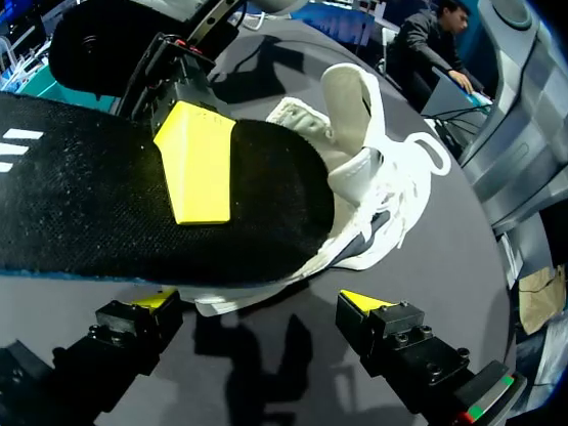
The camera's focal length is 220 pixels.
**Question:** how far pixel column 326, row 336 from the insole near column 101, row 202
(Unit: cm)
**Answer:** roughly 19.3 cm

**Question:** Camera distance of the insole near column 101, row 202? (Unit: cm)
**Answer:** The camera is 4.1 cm from the insole near column 101, row 202.

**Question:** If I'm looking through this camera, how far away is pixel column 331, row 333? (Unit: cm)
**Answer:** Roughly 17.2 cm from the viewpoint.

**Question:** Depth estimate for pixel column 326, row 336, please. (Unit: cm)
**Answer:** I'd estimate 17.1 cm.

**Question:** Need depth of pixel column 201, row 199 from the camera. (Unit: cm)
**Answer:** Around 6.2 cm.

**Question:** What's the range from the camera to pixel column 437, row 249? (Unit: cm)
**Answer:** About 22.3 cm.

